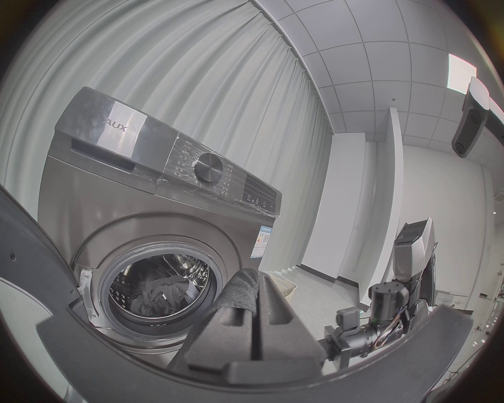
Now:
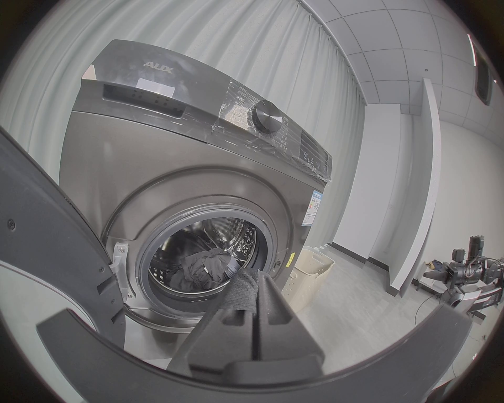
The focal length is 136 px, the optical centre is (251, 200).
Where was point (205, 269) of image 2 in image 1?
[164, 296]
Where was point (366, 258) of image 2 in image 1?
[335, 277]
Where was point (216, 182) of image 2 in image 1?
[163, 224]
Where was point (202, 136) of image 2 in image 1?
[149, 188]
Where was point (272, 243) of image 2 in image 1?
[221, 275]
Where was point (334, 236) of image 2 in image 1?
[302, 258]
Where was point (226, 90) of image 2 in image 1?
[172, 146]
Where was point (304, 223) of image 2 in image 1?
[253, 255]
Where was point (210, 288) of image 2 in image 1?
[167, 314]
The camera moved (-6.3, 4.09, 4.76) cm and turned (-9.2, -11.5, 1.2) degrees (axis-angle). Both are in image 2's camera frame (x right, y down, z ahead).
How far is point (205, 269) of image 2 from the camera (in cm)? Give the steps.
Same point in image 1: (164, 296)
Lens distortion: too large to triangulate
Estimated depth ~ 42.5 cm
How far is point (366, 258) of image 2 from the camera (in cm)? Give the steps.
Same point in image 1: (335, 277)
Lens distortion: too large to triangulate
Estimated depth ~ 169.3 cm
